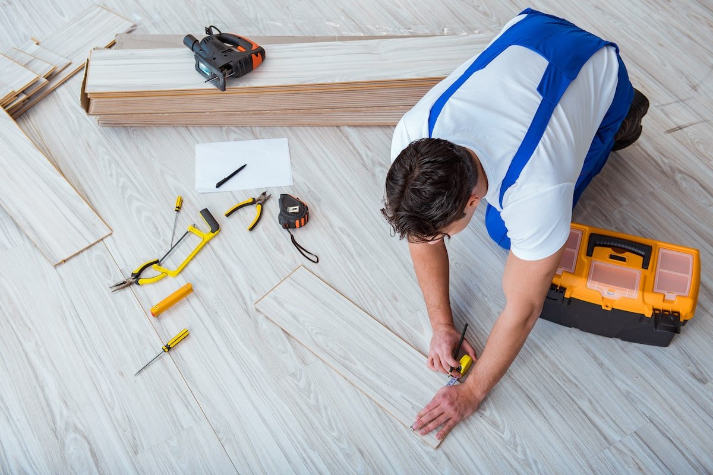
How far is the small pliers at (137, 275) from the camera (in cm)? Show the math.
Edge pixels: (112, 292), (159, 260)
Real span across the line of sight ≈ 22.3 cm
Apparent span = √((159 − 112)² + (292 − 260)²) = 57 px
Focal length ≈ 570 px
Distance from the camera = focal length × real span / apparent span = 570 × 22.3 / 57 = 223.0 cm
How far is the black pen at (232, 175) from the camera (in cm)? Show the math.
Edge pixels: (215, 187), (246, 163)
Real span across the line of sight ≈ 16.9 cm
Apparent span = √((246 − 215)² + (187 − 163)²) = 39 px
Distance from the camera = focal length × real span / apparent span = 570 × 16.9 / 39 = 247.0 cm
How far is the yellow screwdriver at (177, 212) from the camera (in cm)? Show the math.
Edge pixels: (180, 195), (170, 246)
Real span across the line of sight ≈ 22.2 cm
Apparent span = √((180 − 170)² + (246 − 195)²) = 52 px
Distance from the camera = focal length × real span / apparent span = 570 × 22.2 / 52 = 243.3 cm
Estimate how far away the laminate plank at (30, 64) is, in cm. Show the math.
Edge pixels: (6, 52), (52, 73)
Real span across the line of sight ≈ 25.2 cm
Apparent span = √((52 − 6)² + (73 − 52)²) = 51 px
Distance from the camera = focal length × real span / apparent span = 570 × 25.2 / 51 = 281.6 cm
